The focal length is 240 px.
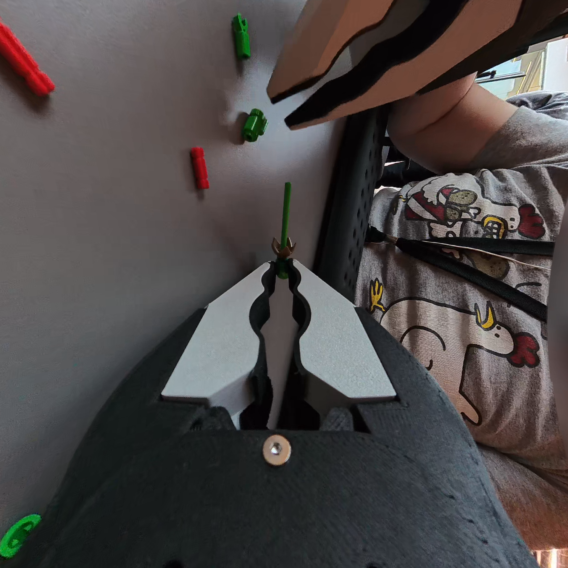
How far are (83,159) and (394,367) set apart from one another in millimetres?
108

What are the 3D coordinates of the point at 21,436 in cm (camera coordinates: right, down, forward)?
(-7.0, 4.1, 6.4)

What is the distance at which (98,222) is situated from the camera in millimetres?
72

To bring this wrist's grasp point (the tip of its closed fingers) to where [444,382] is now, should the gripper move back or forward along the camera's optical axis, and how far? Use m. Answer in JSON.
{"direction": "forward", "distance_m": 0.095}

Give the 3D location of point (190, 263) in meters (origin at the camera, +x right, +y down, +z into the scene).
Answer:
(-0.040, -0.009, 0.103)

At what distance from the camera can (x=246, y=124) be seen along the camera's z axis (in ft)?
0.38

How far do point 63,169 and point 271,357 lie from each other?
0.15 m

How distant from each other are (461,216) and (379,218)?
0.290 feet

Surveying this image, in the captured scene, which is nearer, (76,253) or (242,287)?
(76,253)

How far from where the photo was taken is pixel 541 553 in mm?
2587

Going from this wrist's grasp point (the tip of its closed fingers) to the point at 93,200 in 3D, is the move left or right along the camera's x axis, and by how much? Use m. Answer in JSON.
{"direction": "left", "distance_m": 0.056}

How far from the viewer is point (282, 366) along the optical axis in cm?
18.9

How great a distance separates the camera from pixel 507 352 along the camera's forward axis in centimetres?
23.7

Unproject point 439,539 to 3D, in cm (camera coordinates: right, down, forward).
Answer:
(2.6, 4.2, 3.9)

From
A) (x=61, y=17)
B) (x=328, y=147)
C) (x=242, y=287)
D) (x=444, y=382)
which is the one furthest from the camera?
(x=444, y=382)

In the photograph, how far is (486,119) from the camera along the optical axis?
11.42 inches

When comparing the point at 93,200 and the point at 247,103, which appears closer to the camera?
the point at 93,200

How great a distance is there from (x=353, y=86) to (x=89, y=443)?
161mm

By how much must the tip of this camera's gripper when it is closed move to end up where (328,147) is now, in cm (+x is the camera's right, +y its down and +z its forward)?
(3.9, -10.5, 5.6)

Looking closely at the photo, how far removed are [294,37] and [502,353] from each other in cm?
30.7

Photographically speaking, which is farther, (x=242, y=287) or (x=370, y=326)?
(x=242, y=287)

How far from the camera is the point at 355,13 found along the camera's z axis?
0.09 metres

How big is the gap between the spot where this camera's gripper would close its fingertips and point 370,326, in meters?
0.08

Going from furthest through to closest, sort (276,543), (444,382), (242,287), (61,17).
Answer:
1. (444,382)
2. (242,287)
3. (61,17)
4. (276,543)

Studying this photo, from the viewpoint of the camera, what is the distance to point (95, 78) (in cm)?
6.7

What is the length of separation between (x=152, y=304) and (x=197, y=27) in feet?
0.35

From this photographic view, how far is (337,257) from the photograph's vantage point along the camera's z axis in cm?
21.0
